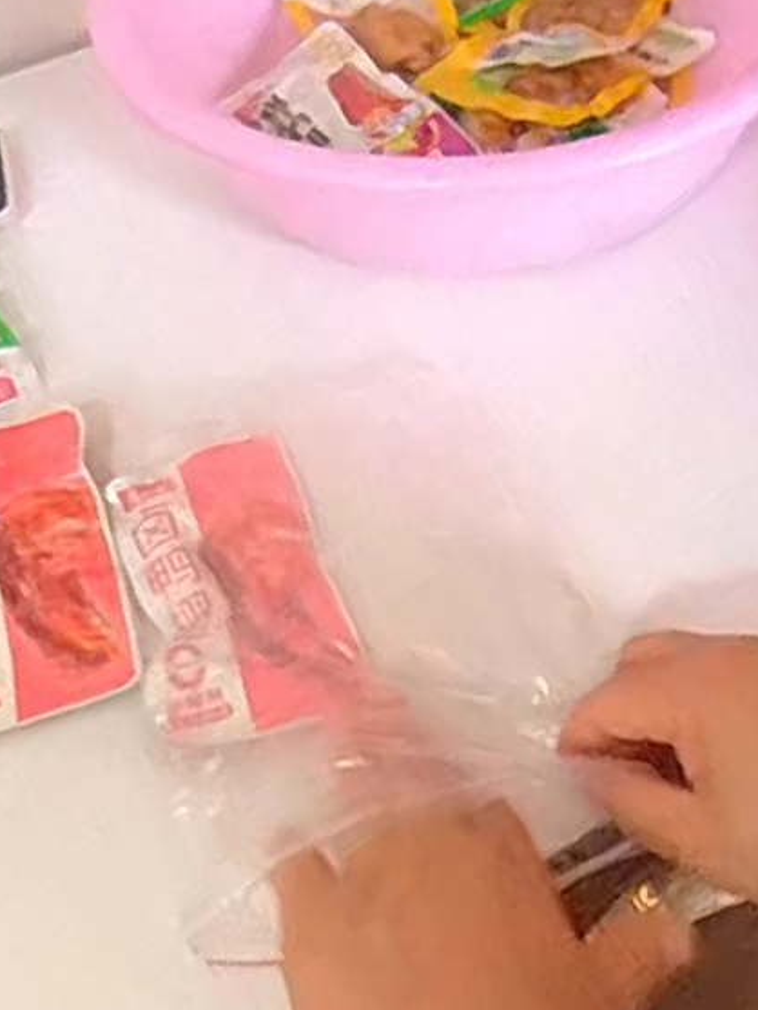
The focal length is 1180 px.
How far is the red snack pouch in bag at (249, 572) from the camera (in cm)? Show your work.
Edge pixels: (191, 452), (272, 731)
Physical span ≈ 11.0 cm
Span in the image = √((272 - 191)² + (731 - 452)²) = 291 px
Depth = focal length × physical span / span in the image = 1180 × 11.0 / 291 = 44.6 cm
